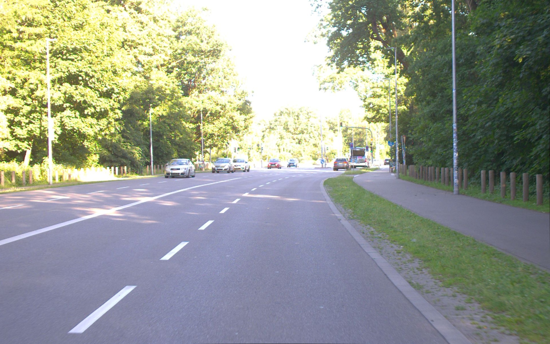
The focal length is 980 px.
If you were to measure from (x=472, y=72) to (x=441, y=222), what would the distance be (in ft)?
66.6

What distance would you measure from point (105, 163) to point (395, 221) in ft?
180

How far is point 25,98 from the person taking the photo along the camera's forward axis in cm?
6149

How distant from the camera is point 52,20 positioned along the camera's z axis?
63.8 m

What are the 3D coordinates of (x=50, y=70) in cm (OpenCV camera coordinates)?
(-1411, -616, 6218)

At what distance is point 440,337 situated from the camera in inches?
339

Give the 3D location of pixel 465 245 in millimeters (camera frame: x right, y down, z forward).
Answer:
(3277, 1307, 16737)

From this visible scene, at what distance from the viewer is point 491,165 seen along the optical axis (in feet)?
127

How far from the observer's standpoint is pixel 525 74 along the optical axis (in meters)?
27.4

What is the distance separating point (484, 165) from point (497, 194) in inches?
232

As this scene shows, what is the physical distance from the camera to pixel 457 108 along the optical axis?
1695 inches

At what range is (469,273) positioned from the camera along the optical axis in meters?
12.7

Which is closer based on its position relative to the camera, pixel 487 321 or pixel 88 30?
pixel 487 321

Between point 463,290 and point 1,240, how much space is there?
961 centimetres

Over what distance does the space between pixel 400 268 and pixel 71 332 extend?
21.3 ft

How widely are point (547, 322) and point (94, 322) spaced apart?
4.20 metres

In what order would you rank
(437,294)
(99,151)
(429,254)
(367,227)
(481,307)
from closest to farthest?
(481,307)
(437,294)
(429,254)
(367,227)
(99,151)

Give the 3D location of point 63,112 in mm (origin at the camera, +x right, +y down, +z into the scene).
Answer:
(-13218, -3507, 61904)

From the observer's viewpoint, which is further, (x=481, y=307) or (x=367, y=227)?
(x=367, y=227)

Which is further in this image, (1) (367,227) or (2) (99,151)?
(2) (99,151)

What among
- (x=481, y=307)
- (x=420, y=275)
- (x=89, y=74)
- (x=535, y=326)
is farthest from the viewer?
(x=89, y=74)

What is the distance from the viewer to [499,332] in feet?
28.7

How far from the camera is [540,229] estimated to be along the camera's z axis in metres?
20.2
